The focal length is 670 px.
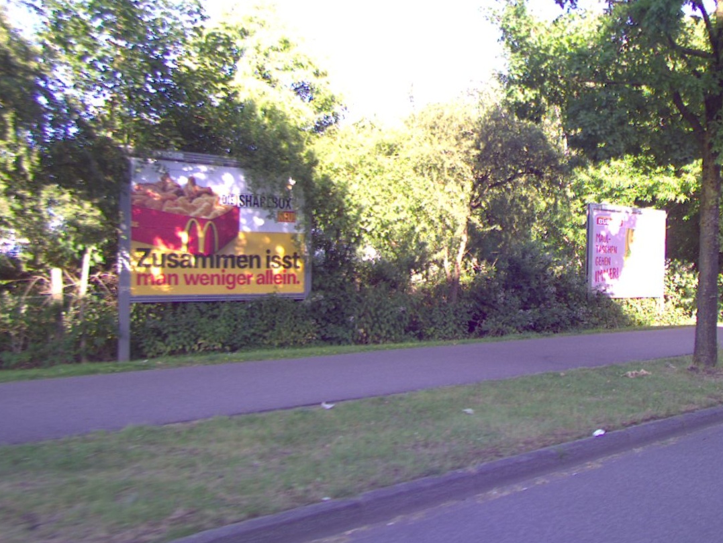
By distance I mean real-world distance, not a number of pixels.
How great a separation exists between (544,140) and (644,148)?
13.2ft

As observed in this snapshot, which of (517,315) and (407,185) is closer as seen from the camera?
(407,185)

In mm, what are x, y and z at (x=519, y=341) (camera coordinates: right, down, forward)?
(3126, 1330, 12879)

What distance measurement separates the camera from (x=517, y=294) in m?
17.3

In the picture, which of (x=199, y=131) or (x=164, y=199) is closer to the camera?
(x=164, y=199)

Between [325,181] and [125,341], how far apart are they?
4.90m

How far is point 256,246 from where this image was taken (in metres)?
14.3

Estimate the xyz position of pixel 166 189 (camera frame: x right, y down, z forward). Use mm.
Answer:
(-3733, -1528, 13395)

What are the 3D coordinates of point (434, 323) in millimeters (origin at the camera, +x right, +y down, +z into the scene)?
(1772, 1217, 16117)

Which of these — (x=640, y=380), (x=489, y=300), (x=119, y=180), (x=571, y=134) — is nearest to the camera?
(x=640, y=380)

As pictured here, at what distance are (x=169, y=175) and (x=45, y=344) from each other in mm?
3692

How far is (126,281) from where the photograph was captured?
42.8 ft

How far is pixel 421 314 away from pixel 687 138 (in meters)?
7.80

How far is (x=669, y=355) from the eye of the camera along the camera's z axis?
11.2 meters

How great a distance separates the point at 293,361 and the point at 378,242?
520cm

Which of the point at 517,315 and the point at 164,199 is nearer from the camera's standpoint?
the point at 164,199

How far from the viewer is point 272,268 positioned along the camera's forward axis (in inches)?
572

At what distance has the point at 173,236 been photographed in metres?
13.5

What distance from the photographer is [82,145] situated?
1183 centimetres

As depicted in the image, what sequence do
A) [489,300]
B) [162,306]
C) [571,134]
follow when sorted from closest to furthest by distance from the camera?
[571,134] → [162,306] → [489,300]

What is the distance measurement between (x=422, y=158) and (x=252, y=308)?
4.88 meters

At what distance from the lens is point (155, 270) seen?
1334 cm

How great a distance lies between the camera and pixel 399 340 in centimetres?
1296
